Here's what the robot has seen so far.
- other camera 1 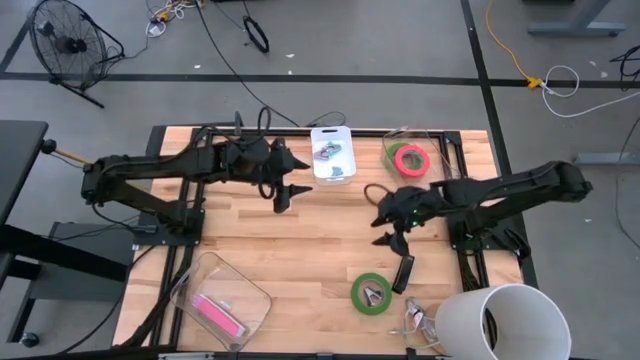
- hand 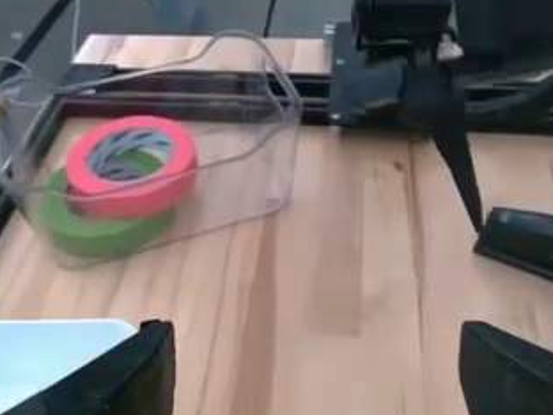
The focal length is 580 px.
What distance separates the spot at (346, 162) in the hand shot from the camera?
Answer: Approx. 23.7 in.
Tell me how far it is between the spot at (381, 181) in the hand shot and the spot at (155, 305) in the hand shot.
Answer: Approx. 10.0 in.
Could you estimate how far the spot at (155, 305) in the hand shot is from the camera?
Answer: Approx. 18.8 in.
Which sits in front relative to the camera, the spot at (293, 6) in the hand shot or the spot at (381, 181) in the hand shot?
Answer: The spot at (381, 181) in the hand shot.
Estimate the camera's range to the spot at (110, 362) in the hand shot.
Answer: Approx. 3.3 in.
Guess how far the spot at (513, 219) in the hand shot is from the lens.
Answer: Approx. 18.9 in.
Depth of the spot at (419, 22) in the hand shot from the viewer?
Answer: Approx. 21.6 in.
